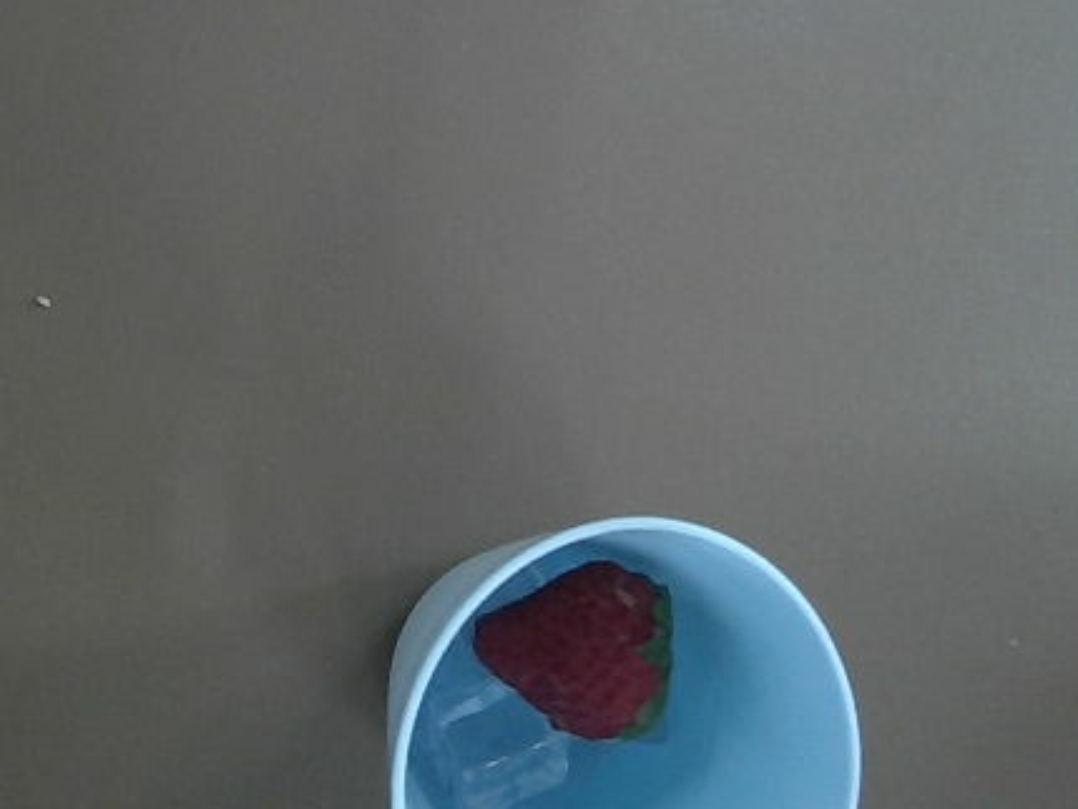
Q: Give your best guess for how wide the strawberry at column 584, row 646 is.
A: 4.2 cm
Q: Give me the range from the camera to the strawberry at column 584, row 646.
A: 23.3 cm
